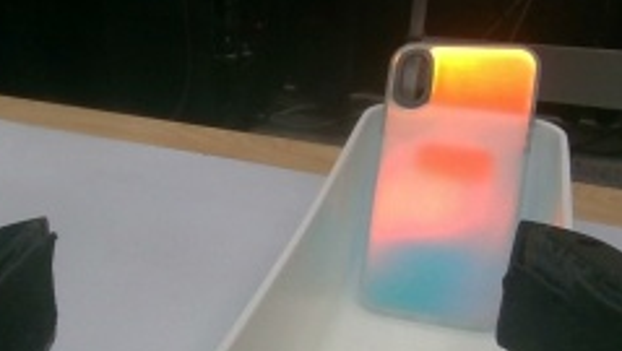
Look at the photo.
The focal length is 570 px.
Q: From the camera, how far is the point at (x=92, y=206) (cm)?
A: 40.4
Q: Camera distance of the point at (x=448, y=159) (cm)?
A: 31.3
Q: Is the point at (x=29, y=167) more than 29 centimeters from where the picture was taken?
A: Yes.
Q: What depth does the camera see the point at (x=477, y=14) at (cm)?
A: 180.6
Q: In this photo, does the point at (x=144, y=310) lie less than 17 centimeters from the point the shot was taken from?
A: No.
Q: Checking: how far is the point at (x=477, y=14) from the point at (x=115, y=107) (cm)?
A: 112.8
